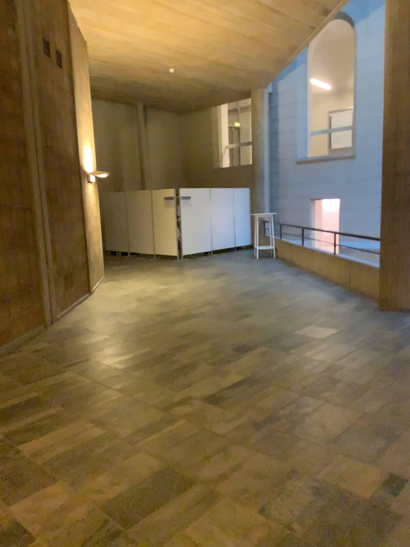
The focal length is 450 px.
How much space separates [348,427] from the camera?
301 centimetres

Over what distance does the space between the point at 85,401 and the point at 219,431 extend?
3.81ft

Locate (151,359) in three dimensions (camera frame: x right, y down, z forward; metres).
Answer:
(-0.52, 0.91, 4.50)

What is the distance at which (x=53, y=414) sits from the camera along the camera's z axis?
3.34 metres

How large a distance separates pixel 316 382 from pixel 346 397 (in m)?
0.34

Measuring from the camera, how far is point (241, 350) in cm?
466

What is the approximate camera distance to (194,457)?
2.73m

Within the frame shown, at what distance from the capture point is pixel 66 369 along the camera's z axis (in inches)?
167

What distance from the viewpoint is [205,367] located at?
13.9 feet

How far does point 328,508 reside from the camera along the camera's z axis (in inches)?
88.5

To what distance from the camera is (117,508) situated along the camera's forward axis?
230 cm

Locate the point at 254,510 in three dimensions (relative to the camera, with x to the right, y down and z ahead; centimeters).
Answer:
(25, 121, 225)

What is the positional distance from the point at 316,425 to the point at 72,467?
1.59 metres

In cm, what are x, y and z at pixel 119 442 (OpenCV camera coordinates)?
(-55, 113, 292)

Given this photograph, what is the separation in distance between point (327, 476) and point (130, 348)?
2.78m

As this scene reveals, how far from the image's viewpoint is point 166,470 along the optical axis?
2613mm
